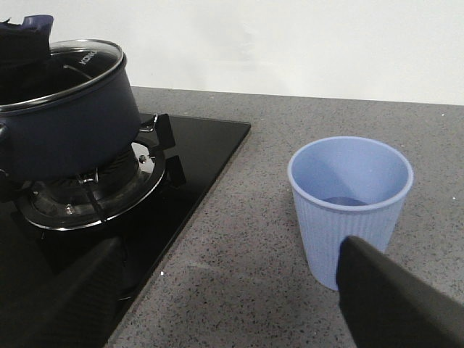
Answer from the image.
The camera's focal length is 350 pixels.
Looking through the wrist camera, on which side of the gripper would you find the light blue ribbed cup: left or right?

Right

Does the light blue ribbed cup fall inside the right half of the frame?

Yes

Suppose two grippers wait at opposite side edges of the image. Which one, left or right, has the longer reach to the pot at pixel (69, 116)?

Right

